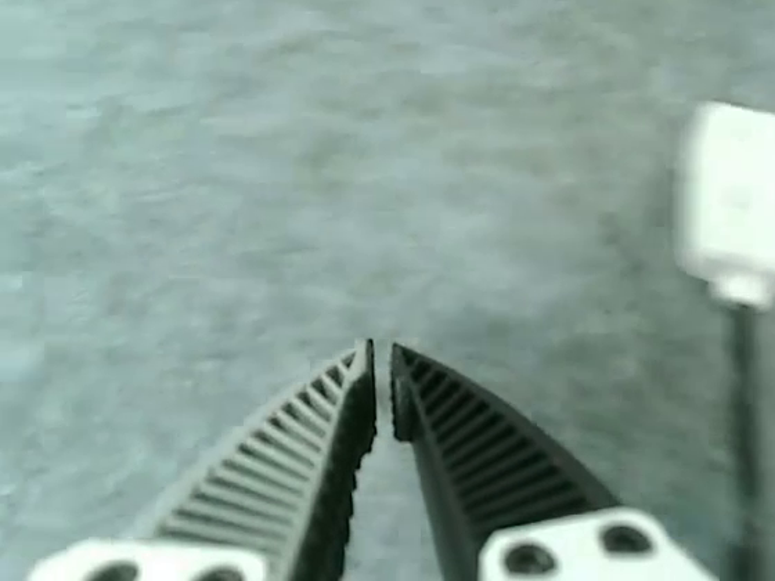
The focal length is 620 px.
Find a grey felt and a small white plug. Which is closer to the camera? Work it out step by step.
Grey felt: at (294, 137), depth ~ 20.0 cm
Small white plug: at (752, 187), depth ~ 17.1 cm
Comparison: 17.1 < 20.0
Closer: small white plug
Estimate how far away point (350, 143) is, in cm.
20.0
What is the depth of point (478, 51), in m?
0.211
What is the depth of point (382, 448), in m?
0.167
